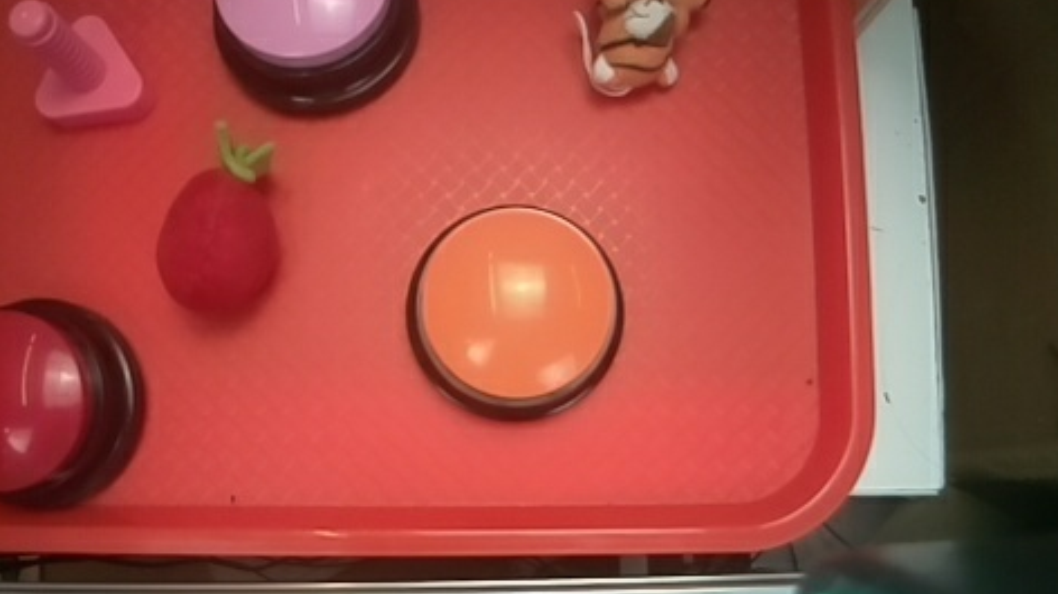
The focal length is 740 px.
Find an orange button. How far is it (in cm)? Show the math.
Position in the image: (514, 308)
Endpoints: (514, 207), (514, 418)
Size in pixels = 418 - 207 = 211 px
Actual size ≈ 7.9 cm
Distance from the camera = focal length * actual size / size in pixels = 740 * 7.9 / 211 = 27.7 cm
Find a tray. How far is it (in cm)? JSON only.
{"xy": [781, 196], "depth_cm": 31.9}
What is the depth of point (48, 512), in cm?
29.4
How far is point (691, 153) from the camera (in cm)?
31.8
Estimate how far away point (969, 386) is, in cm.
32.4
